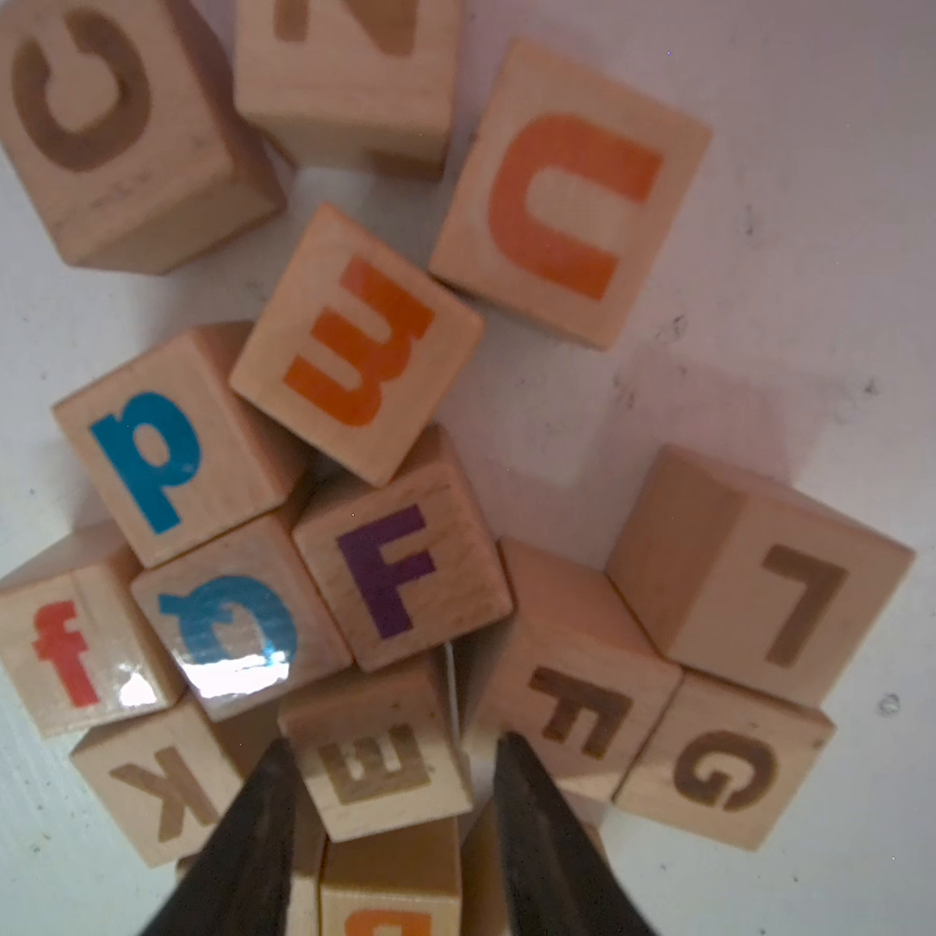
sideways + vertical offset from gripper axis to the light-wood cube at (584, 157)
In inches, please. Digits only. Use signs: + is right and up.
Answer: 0.9, 3.6
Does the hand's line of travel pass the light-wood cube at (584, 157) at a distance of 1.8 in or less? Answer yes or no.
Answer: no
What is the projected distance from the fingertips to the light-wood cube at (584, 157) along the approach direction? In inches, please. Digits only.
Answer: 0.7
